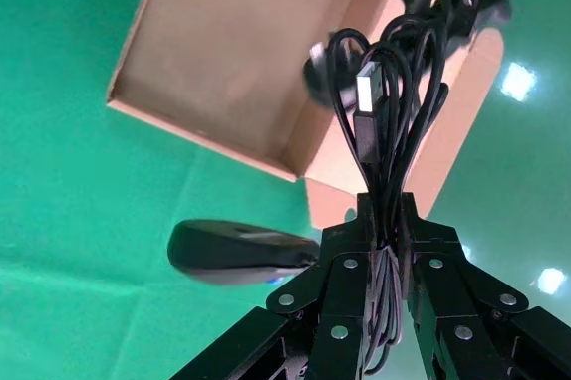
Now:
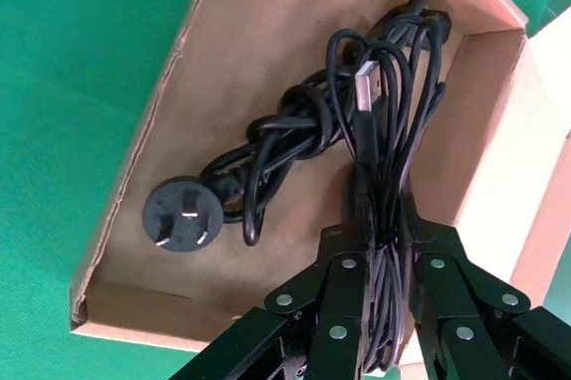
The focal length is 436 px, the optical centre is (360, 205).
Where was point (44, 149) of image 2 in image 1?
[81, 8]
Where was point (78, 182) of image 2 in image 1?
[100, 30]
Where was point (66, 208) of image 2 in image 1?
[94, 45]
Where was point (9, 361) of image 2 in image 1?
[65, 132]
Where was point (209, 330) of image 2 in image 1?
[174, 123]
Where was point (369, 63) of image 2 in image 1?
on the gripper
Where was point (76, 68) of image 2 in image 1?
out of view
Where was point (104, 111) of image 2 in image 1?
out of view
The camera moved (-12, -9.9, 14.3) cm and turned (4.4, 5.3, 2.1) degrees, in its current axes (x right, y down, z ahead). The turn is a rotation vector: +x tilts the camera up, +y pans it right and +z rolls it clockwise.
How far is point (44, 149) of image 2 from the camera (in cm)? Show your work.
Match in image 1: (81, 8)
Lens distortion: small
With the camera's turn undone = (81, 8) rotated by (-4.4, -5.3, -2.1) degrees = (24, 47)
Shift in y = 47 - 149 = -102 px
Pixels from centre = 47 - 205 = -158 px
Depth = (focal length × move down - pixels from centre × move ahead) / shift = (436 × (-9.9) - (-158) × 14.3) / (-102) = (-4316.4 - (-2259.4)) / (-102) = -2057 / (-102) = 20.2 cm
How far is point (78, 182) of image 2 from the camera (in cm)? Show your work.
Match in image 1: (100, 30)
Lens distortion: small
With the camera's turn undone = (100, 30) rotated by (-4.4, -5.3, -2.1) degrees = (44, 69)
Shift in y = 69 - 182 = -113 px
Pixels from centre = 69 - 205 = -136 px
Depth = (focal length × move down - pixels from centre × move ahead) / shift = (436 × (-9.9) - (-136) × 14.3) / (-113) = (-4316.4 - (-1944.8)) / (-113) = -2371.6 / (-113) = 21.0 cm
